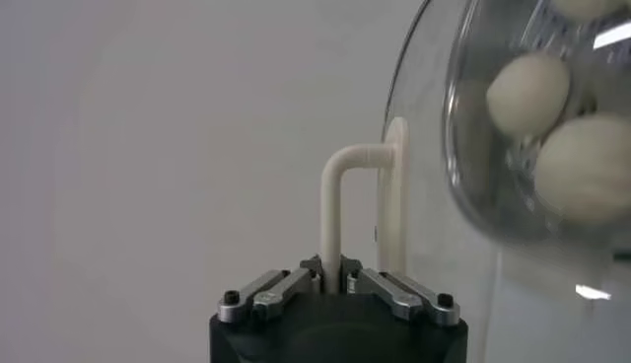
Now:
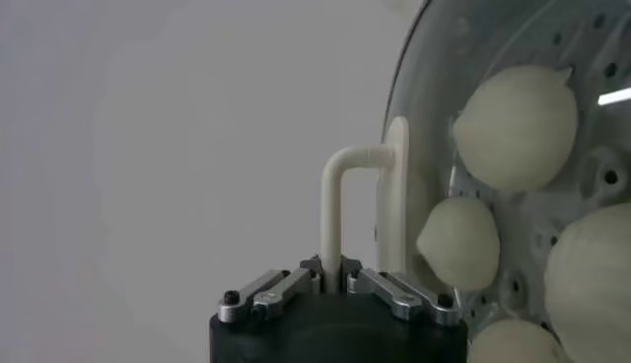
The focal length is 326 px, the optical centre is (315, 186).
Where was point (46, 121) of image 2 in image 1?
[120, 21]
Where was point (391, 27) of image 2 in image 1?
out of view
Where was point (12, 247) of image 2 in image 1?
[76, 133]
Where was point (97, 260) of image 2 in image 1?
[152, 155]
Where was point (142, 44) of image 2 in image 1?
out of view
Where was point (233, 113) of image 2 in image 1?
[293, 34]
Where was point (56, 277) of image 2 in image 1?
[114, 166]
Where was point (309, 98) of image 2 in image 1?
[365, 28]
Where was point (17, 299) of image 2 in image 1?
[76, 182]
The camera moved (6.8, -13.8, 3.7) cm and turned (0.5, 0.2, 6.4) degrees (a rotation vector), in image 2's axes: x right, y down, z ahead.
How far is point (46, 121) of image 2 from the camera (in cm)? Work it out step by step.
Match in image 1: (120, 21)
Lens distortion: small
Corrected for the turn = (120, 21) rotated by (-0.5, -0.2, -6.4) degrees = (102, 47)
Disparity in y = 47 − 121 = -74 px
Pixels from centre = 47 − 186 = -139 px
Depth = (focal length × move down − pixels from centre × move ahead) / disparity = (326 × (-13.8) − (-139) × 3.7) / (-74) = (-4498.8 − (-514.3)) / (-74) = -3984.5 / (-74) = 53.8 cm
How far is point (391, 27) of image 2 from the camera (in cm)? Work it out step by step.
Match in image 1: out of view, so can't triangulate
Depth by eye ≈ 55.4 cm
